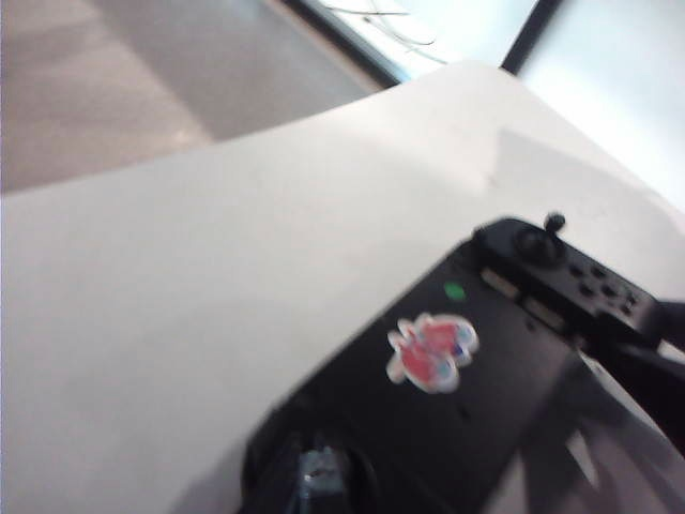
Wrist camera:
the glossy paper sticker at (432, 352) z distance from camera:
221 millimeters
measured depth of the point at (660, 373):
223 millimeters
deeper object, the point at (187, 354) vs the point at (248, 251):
the point at (248, 251)
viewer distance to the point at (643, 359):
229 millimeters
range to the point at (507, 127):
426 millimeters
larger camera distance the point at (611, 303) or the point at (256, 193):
the point at (256, 193)
